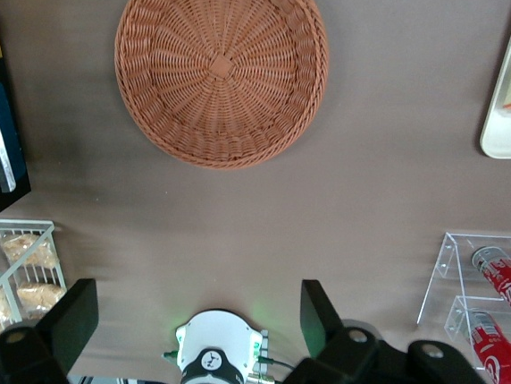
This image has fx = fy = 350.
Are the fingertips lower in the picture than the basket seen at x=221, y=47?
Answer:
Yes.
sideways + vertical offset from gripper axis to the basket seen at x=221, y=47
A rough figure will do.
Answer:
Right by 1 centimetre and up by 17 centimetres.
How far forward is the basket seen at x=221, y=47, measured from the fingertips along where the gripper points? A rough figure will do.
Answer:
37 centimetres.
